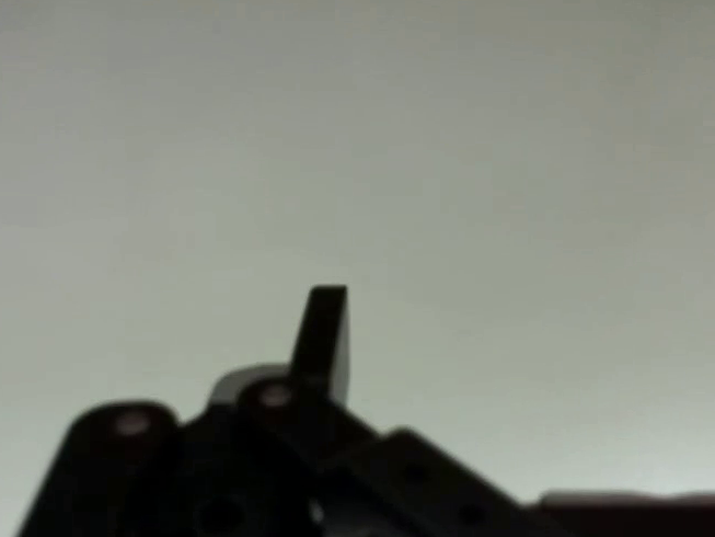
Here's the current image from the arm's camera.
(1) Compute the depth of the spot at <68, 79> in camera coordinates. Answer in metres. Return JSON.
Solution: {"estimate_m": 0.920}
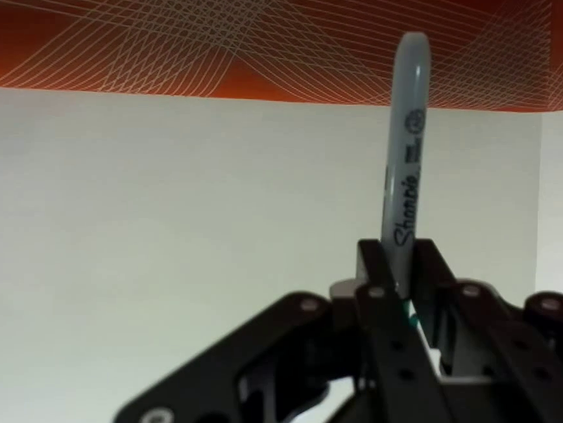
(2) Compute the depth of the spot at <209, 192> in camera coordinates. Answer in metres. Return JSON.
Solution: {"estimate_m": 0.987}
